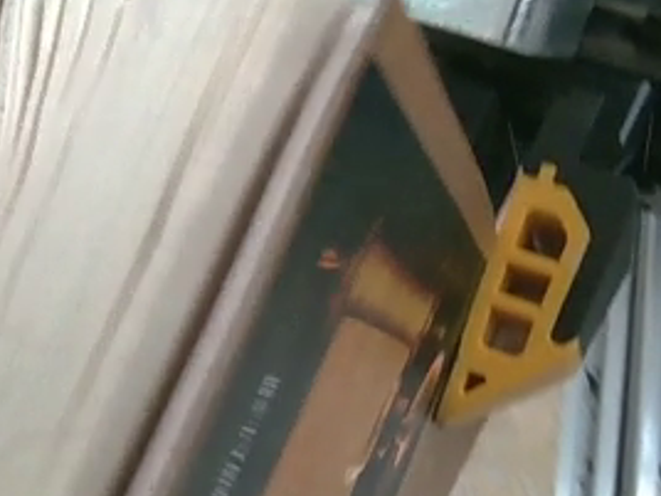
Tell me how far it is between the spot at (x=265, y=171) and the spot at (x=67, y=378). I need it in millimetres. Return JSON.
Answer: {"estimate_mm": 31}
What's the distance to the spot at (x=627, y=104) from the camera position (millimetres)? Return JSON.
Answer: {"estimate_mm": 202}
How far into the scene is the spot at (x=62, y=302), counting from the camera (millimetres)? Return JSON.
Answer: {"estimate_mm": 106}
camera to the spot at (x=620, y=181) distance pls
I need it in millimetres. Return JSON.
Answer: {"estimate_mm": 202}
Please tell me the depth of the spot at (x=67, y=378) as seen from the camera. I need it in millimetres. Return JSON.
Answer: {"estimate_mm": 103}
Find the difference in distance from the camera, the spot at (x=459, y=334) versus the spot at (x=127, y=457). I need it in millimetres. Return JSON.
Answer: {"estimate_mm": 106}
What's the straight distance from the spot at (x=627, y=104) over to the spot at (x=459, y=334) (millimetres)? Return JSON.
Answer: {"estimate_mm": 56}
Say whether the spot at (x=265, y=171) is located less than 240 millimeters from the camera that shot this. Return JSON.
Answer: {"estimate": true}
